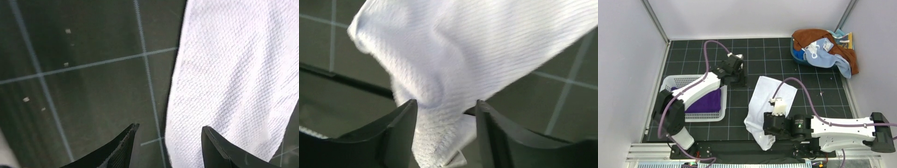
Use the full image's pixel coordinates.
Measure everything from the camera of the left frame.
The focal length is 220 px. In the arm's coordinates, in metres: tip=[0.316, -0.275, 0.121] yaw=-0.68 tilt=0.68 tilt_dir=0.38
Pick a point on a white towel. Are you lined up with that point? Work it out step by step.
White towel: at (246, 80)
Spot straight below the gripper: (136, 93)
Error right in the picture ~ 0.146 m
Error up in the picture ~ 0.007 m
Picture right, in the arm's axes = (cos(yaw), sin(yaw)) = (cos(-0.68), sin(-0.68)) = (0.778, -0.629)
Picture up, in the arm's axes = (-sin(yaw), cos(yaw)) = (0.629, 0.778)
Move = error right * picture right + error up * picture up = 0.146 * (0.778, -0.629) + 0.007 * (0.629, 0.778) = (0.118, -0.086) m
Goal = tip + move = (0.316, -0.275) + (0.118, -0.086) = (0.434, -0.361) m
Distance to move = sqrt(0.118**2 + (-0.086)**2) = 0.146 m
Lined up (within 0.02 m)? 0.146 >= 0.02, so no
